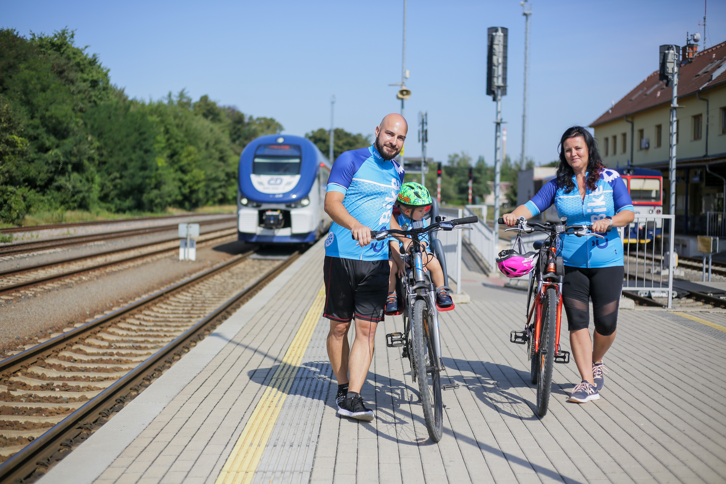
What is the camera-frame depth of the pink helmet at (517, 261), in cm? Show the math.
Opposite edges: (496, 262), (535, 262)
True size across the view ≈ 27.7 cm
Apparent size = 535 − 496 = 39 px
Focal length ≈ 590 px
Depth = focal length × true size / apparent size = 590 × 27.7 / 39 = 419.1 cm
